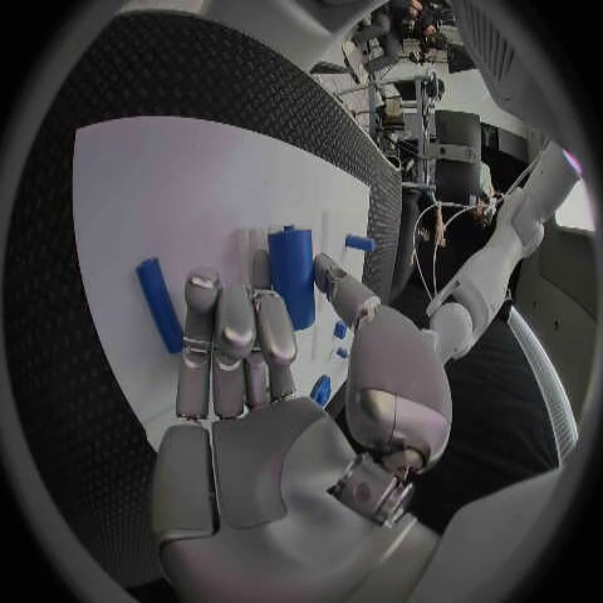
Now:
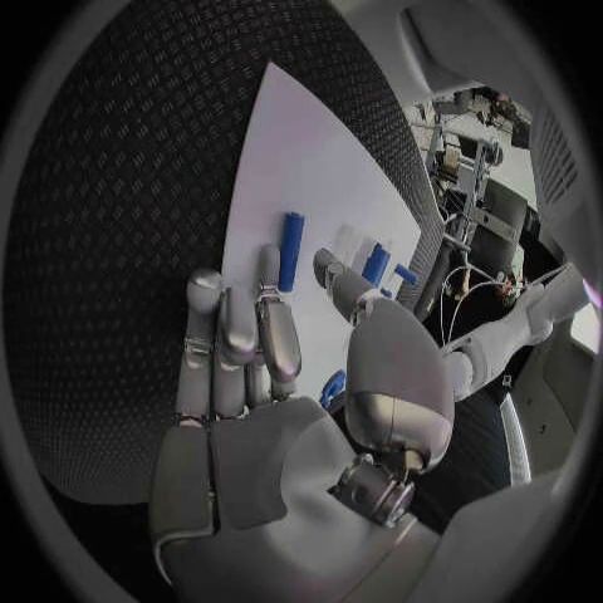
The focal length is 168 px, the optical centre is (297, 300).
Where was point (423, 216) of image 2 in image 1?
[371, 173]
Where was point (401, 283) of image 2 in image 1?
[363, 256]
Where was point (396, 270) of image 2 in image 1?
[347, 244]
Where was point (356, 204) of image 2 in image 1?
[251, 198]
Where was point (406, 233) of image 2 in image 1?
[353, 199]
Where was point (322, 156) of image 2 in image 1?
[176, 172]
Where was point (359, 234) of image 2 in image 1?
[273, 230]
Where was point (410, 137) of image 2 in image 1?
[317, 90]
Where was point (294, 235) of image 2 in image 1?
[159, 287]
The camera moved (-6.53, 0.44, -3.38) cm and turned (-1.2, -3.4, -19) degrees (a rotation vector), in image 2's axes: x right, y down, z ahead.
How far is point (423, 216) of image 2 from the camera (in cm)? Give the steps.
Same point in image 1: (371, 173)
Lens distortion: too large to triangulate
Estimated depth ~ 29.6 cm
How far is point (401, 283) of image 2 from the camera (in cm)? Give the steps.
Same point in image 1: (363, 256)
Lens distortion: too large to triangulate
Estimated depth ~ 34.6 cm
